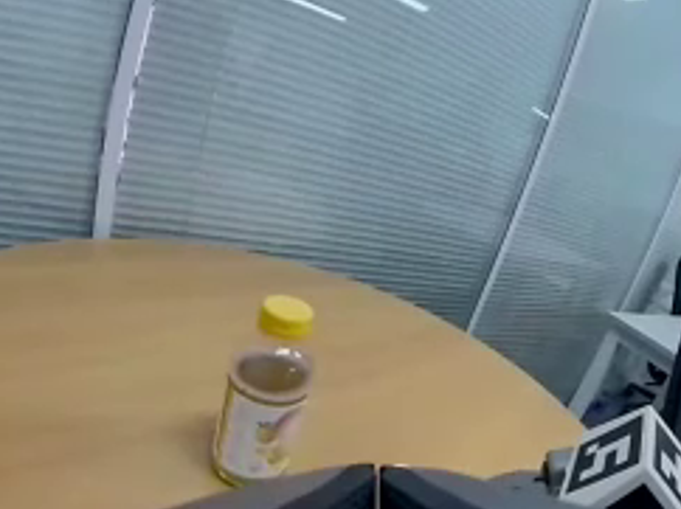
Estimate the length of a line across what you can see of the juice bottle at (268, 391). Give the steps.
True size ≈ 6.3 cm
Opposite edges: (226, 381), (305, 400)
Size in the image = √((305 − 226)² + (400 − 381)²) = 81 px
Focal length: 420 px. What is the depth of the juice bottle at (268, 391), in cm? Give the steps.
Depth = focal length × true size / size in the image = 420 × 6.3 / 81 = 32.7 cm
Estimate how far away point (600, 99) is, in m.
1.29
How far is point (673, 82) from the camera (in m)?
1.47
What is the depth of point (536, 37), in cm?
106.0
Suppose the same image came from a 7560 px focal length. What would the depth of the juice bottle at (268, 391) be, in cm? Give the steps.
Depth = focal length × true size / size in the image = 7560 × 6.3 / 81 = 588.0 cm
